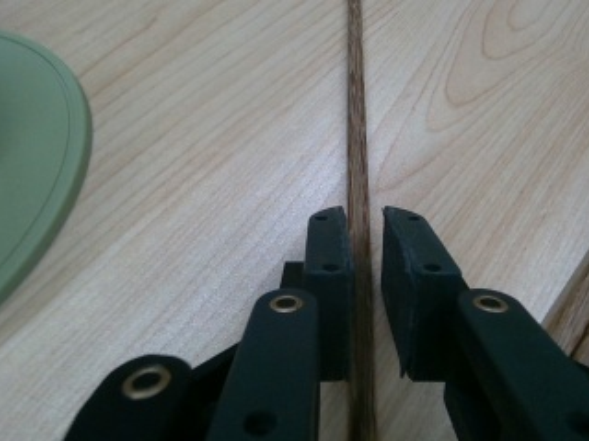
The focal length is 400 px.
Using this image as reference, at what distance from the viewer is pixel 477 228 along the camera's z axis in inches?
4.50

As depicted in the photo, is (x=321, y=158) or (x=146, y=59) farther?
(x=146, y=59)

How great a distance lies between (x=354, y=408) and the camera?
88 millimetres

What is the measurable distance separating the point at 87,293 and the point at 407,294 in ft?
0.298

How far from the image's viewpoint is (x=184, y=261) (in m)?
0.119

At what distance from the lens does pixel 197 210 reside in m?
0.127

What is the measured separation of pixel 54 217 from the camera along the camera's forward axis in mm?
127

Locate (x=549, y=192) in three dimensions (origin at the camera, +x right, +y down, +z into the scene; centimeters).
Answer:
(7.9, -0.9, 11.8)

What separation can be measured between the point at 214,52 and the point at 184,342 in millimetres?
115

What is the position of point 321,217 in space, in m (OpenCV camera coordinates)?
(0.007, -0.001, 0.096)

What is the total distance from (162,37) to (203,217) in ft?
0.303

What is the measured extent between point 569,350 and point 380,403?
49 millimetres

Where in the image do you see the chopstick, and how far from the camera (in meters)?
[358, 111], 0.141 meters

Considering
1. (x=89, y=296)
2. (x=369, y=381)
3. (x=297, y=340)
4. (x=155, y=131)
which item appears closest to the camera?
(x=297, y=340)

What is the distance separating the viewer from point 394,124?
137 mm

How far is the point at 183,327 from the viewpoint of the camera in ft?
0.360

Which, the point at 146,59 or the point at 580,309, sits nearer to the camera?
the point at 580,309

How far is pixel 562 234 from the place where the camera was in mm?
111
